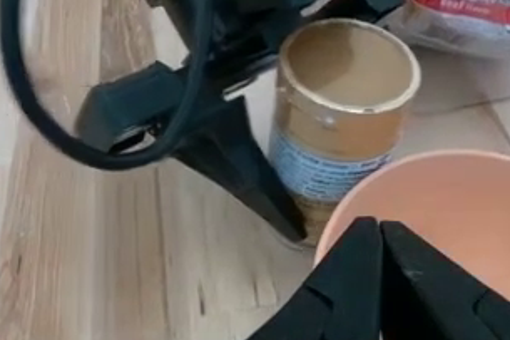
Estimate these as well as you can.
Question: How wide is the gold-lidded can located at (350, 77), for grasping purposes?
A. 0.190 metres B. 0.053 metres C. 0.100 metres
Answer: B

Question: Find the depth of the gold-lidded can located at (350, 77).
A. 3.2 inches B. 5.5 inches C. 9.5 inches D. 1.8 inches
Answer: C

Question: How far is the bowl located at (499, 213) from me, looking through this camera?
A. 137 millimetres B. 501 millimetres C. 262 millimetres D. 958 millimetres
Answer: C

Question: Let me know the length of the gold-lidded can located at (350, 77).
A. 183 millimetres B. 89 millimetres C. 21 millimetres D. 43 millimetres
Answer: B

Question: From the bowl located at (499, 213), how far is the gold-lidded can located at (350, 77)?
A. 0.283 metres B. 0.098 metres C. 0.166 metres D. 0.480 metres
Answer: B

